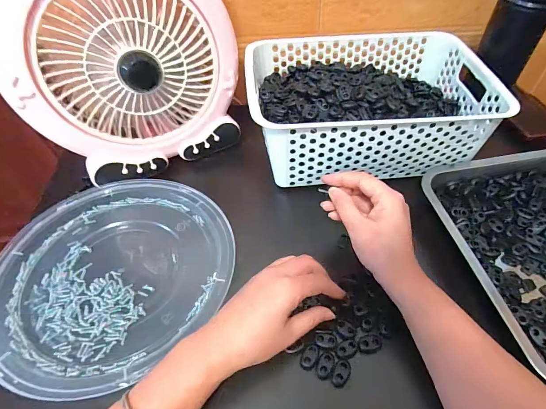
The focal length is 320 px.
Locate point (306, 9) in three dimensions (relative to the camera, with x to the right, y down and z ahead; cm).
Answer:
(5.4, -30.2, 49.6)

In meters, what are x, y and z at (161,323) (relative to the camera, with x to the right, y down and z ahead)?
(-0.105, 0.114, 0.325)

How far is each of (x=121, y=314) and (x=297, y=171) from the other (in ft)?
0.798

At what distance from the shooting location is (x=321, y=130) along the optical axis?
354 millimetres

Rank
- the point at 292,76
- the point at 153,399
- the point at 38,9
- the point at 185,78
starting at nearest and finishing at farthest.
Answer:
the point at 153,399 → the point at 38,9 → the point at 185,78 → the point at 292,76

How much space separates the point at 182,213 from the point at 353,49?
0.361 meters

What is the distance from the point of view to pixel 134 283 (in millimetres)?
352

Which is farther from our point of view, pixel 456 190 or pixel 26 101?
pixel 456 190

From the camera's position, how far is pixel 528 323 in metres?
0.288

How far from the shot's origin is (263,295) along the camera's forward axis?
268mm

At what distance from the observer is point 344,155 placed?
0.383 metres

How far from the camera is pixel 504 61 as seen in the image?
44.6cm

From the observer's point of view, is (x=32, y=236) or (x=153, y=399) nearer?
(x=153, y=399)

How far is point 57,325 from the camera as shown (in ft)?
1.074

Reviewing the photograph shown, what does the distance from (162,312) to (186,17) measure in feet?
1.080

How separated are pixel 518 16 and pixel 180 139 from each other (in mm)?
494

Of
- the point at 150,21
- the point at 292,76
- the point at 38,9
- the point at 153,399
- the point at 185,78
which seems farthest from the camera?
the point at 292,76

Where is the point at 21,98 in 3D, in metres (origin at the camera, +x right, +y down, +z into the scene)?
(-0.249, -0.106, 0.354)

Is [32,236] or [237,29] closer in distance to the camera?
[32,236]

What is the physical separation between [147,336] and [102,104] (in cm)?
26.0

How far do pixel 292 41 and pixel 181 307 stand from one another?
0.404 metres

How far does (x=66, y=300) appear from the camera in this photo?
343mm

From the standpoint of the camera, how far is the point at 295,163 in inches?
15.54
